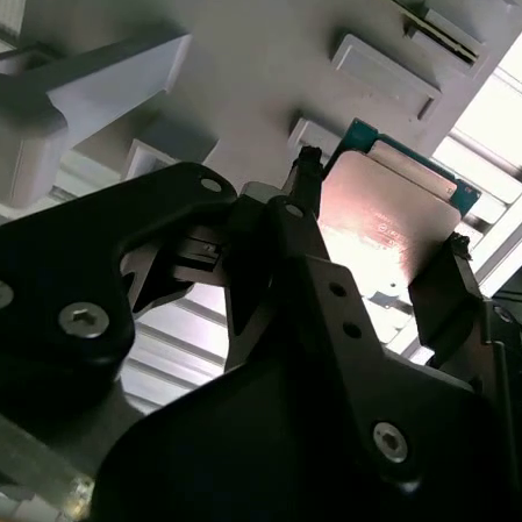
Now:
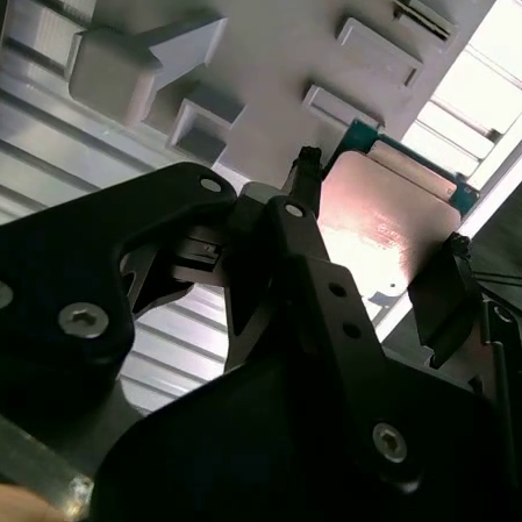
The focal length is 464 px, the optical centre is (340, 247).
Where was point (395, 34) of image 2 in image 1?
[406, 55]
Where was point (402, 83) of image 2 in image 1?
[414, 115]
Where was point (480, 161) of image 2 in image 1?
[507, 205]
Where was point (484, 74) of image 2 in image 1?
[515, 104]
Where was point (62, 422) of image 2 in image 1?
on the gripper
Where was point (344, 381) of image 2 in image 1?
on the gripper
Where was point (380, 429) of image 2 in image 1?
on the gripper
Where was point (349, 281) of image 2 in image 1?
on the gripper
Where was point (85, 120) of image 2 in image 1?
hidden
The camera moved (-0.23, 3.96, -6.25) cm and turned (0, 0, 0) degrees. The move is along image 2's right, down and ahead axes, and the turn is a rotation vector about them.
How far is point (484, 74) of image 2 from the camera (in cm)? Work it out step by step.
Match in image 1: (515, 104)
Lens distortion: small
Without the rotation = (515, 104) rotated by (0, 0, 0) degrees = (515, 104)
Disparity in x = 515 − 484 = 31 px
Pixels from centre = 515 − 340 = 175 px
Depth = (focal length × move right − pixels from centre × move ahead) ÷ disparity = (464 × (-0.23) − 175 × (-6.25)) ÷ 31 = (-106.72 − (-1093.75)) ÷ 31 = 987.03 ÷ 31 = 31.8 cm
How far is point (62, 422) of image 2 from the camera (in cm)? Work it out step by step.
Match in image 1: it moves with the camera, so can't triangulate
Estimated depth ≈ 5.8 cm
